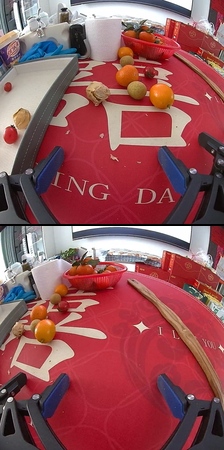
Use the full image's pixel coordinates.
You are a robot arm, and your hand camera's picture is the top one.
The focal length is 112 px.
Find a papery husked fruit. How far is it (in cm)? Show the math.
Position in the image: (97, 93)
Opposite edges: (89, 84), (105, 100)
Apparent span = sqrt((105 - 89)^2 + (100 - 84)^2) = 23 px
Actual span ≈ 3.0 cm
Depth = focal length * actual span / apparent span = 112 * 3.0 / 23 = 14.6 cm
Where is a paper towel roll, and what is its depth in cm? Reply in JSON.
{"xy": [103, 39], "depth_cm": 18.6}
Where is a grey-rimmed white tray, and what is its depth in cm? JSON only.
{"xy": [54, 99], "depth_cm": 13.5}
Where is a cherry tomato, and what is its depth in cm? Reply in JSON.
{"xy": [149, 72], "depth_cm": 17.5}
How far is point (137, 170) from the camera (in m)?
0.10
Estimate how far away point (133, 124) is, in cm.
13.3
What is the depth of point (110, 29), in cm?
17.0
